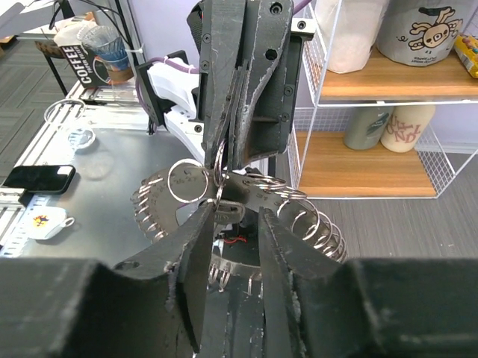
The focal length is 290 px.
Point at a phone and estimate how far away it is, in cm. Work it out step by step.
Pixel: (40, 179)
Edges: (6, 179), (72, 179)
Size in pixels = 72 - 6 = 66 px
Physical size ≈ 14.5 cm
Depth = focal length · physical size / size in pixels = 290 · 14.5 / 66 = 63.7 cm
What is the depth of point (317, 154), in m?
0.67
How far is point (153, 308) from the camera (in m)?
0.05
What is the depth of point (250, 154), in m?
0.20
